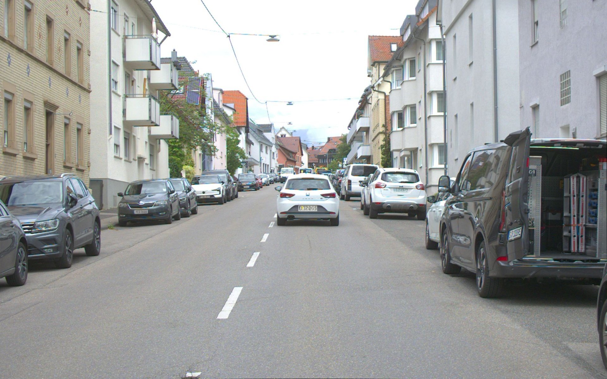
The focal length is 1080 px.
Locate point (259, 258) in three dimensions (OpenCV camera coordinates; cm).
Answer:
(-75, 129, 1928)

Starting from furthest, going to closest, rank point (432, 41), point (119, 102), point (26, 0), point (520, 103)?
point (432, 41) > point (119, 102) > point (520, 103) > point (26, 0)

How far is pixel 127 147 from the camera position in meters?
50.7

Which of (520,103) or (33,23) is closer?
(33,23)

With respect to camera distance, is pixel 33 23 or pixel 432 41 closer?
pixel 33 23

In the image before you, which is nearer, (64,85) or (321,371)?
(321,371)

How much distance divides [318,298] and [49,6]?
79.3ft

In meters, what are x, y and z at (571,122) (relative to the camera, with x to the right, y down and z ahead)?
(6.55, -1.54, 26.32)

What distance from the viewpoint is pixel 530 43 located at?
3659 centimetres

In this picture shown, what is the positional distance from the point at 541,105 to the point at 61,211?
15.7 m

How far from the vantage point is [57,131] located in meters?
36.6

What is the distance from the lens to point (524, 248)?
1202cm

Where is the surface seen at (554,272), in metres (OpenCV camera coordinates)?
(2.90, 0.98, 12.43)

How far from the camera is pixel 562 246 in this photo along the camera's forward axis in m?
14.7

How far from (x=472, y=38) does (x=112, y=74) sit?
52.1 feet

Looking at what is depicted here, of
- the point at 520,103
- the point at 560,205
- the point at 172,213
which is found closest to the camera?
the point at 560,205

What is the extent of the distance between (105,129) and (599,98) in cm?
2781

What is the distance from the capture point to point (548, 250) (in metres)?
12.9

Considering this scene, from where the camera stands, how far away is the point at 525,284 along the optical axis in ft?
43.6

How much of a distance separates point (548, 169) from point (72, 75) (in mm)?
27538

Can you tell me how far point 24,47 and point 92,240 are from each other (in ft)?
44.6

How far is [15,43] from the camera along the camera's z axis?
101 ft

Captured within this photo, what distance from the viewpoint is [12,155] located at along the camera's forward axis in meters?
30.3
